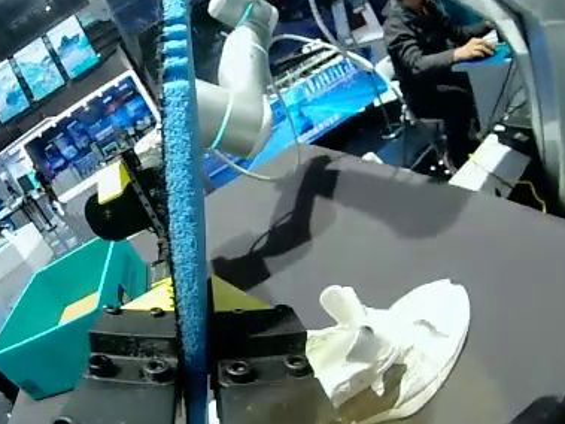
How far into the scene is point (368, 230), counting from the camera (m)? No need to be exact. Answer: 0.5 m
How far into the scene is point (114, 66), counting from the camera (m)? No need to be exact. Answer: 5.1 m
How far into the scene is point (78, 109), counting from the camera (m)? No need to be exact. Answer: 4.9 m
How far into the scene is point (73, 76), counting from the camera (m)? No need to be exact. Answer: 4.7 m
How far into the scene is point (458, 42), counting from the camera (m)? No need to be exact. Answer: 1.3 m
How far into the scene is point (69, 290), counting from the camera (m)? No need to be exact. Answer: 0.7 m
How far from the camera would you say point (318, 187) is (m)? No need to be exact. Answer: 0.8 m
How much is the distance from point (318, 187) to point (73, 76) (m)? No need to be exact. Answer: 6.2 m
